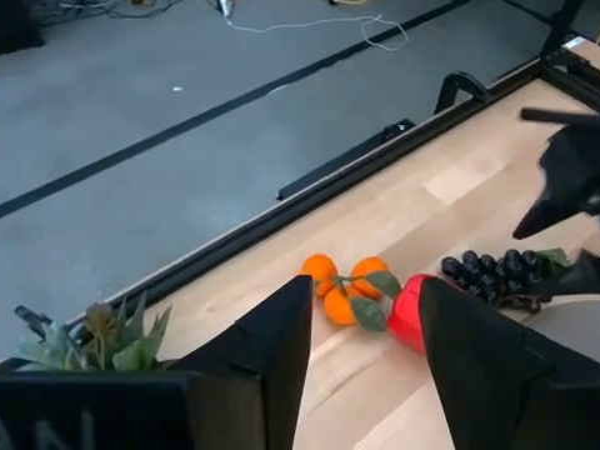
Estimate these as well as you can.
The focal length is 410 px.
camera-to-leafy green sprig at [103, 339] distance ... 35.8 centimeters
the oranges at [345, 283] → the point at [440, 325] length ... 35.6 centimeters
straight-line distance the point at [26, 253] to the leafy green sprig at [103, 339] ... 146.4 centimeters
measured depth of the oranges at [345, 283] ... 44.0 centimeters
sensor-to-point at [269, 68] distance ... 222.5 centimeters
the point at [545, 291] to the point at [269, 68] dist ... 209.3 centimeters
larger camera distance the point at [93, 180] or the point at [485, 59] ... The point at [485, 59]
